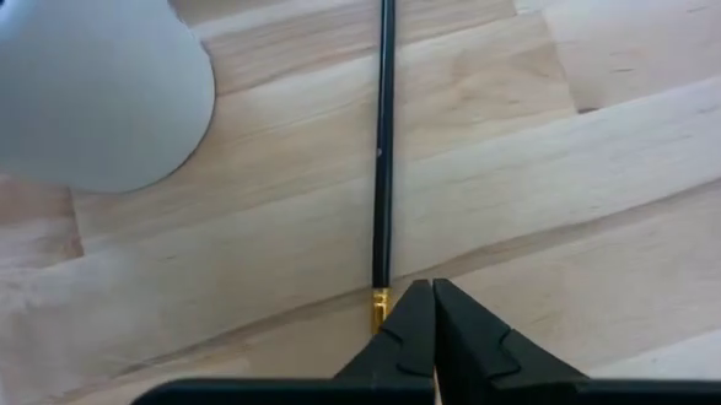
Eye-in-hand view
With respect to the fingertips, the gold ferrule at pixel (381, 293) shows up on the left side of the frame.
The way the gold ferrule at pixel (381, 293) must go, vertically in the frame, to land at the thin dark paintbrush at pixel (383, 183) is up.
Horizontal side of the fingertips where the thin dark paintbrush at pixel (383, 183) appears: left
